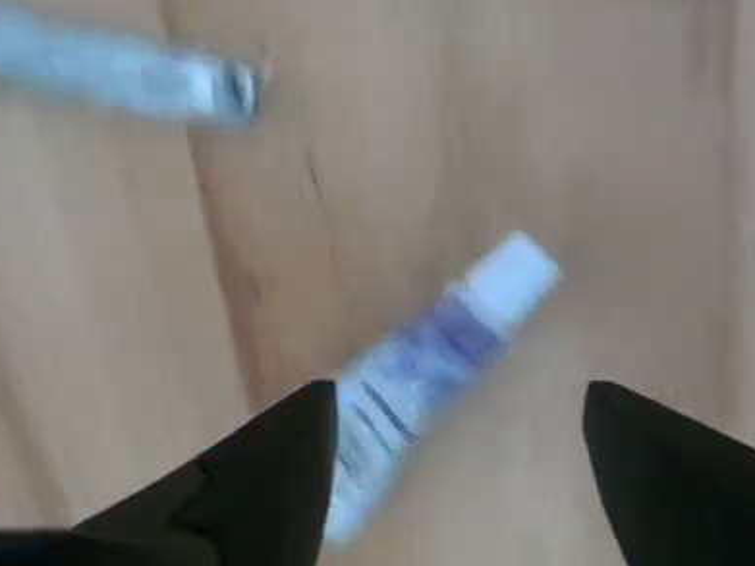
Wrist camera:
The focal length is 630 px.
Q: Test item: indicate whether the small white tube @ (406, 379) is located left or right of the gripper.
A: left
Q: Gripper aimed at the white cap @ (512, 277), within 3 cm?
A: Yes.
